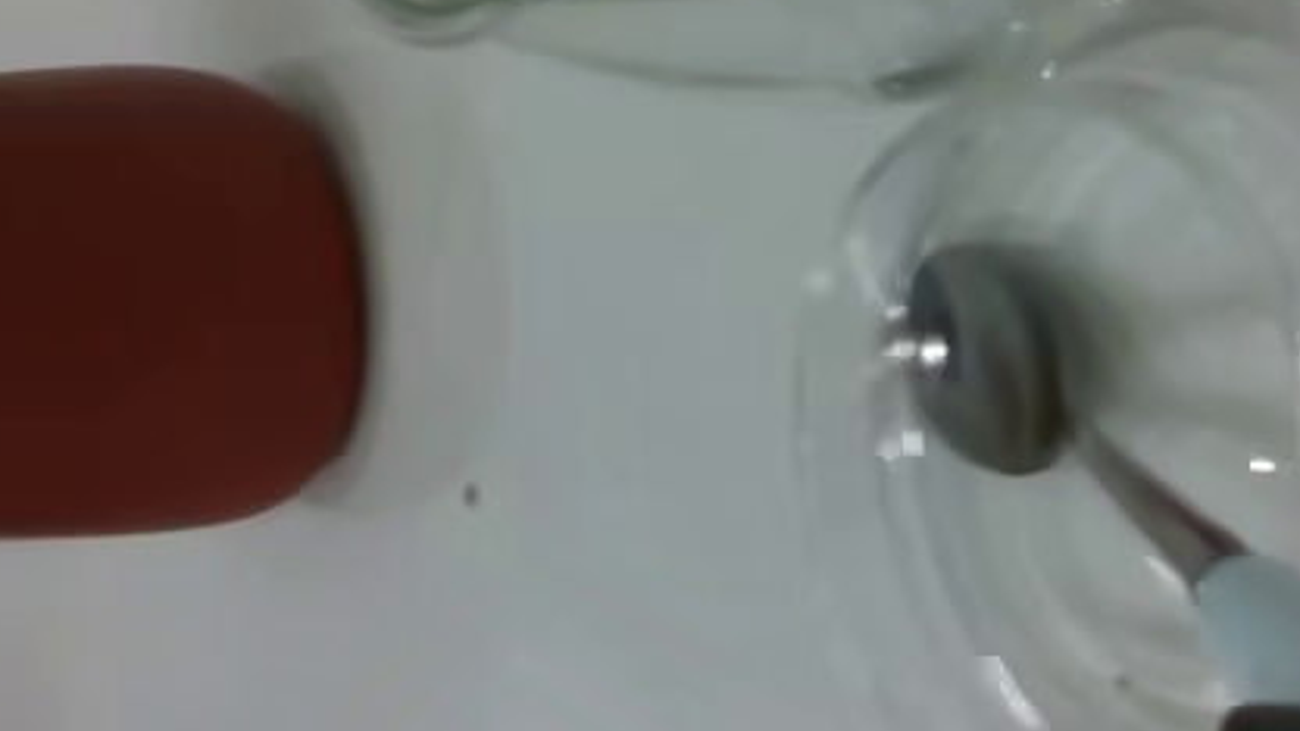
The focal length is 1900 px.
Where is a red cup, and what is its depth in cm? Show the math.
Pixel: (92, 313)
Opposite edges: (74, 69), (98, 531)
Size in the image = √((98 − 74)² + (531 − 69)²) = 463 px
Actual size ≈ 8.7 cm
Distance from the camera = focal length × actual size / size in the image = 1900 × 8.7 / 463 = 35.7 cm
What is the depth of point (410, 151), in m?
0.349
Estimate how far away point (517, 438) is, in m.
0.324
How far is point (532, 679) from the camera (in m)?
0.325
